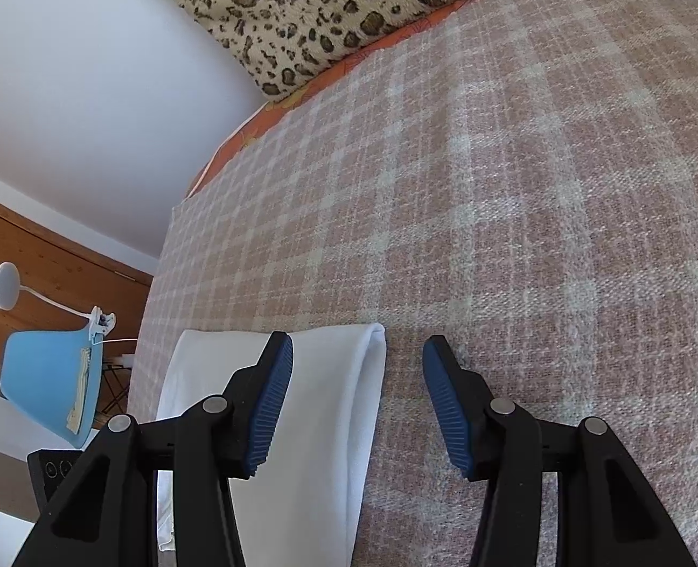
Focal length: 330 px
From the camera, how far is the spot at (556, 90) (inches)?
4.4 in
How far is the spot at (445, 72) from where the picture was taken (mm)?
167 mm
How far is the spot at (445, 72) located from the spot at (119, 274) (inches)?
68.2 in
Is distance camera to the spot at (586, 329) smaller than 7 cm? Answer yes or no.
no
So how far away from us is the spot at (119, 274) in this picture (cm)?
139.2 cm
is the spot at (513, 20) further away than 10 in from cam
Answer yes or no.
no
